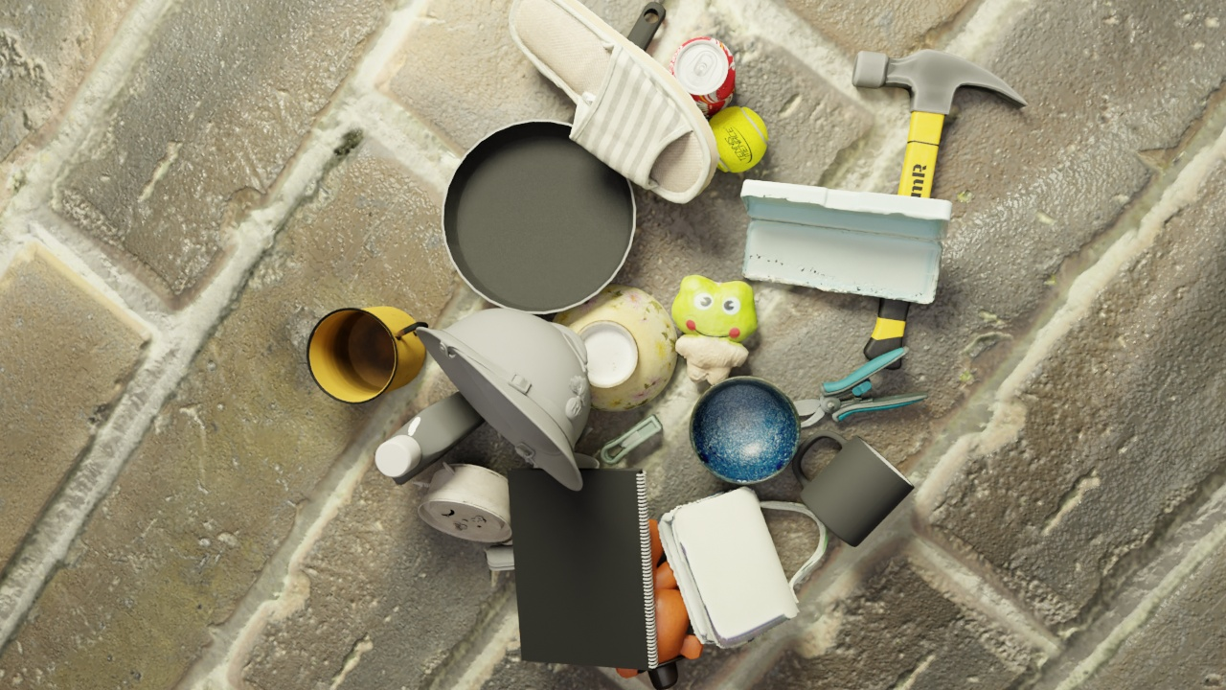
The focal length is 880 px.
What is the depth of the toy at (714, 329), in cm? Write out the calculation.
Edge pixels: (711, 279), (711, 385)
True size ≈ 11.3 cm
Size in pixels = 385 - 279 = 106 px
Distance from the camera = focal length * true size / size in pixels = 880 * 11.3 / 106 = 93.8 cm
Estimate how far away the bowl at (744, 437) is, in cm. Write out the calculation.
Edge pixels: (689, 430), (800, 430)
True size ≈ 11.8 cm
Size in pixels = 800 - 689 = 111 px
Distance from the camera = focal length * true size / size in pixels = 880 * 11.8 / 111 = 93.5 cm
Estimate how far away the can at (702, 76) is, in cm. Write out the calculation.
Edge pixels: (683, 43), (730, 102)
True size ≈ 7.5 cm
Size in pixels = sqrt((730 - 683)^2 + (102 - 43)^2) = 75 px
Distance from the camera = focal length * true size / size in pixels = 880 * 7.5 / 75 = 88.0 cm
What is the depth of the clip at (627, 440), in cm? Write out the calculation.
Edge pixels: (601, 462), (661, 422)
True size ≈ 7.9 cm
Size in pixels = sqrt((661 - 601)^2 + (462 - 422)^2) = 72 px
Distance from the camera = focal length * true size / size in pixels = 880 * 7.9 / 72 = 96.6 cm
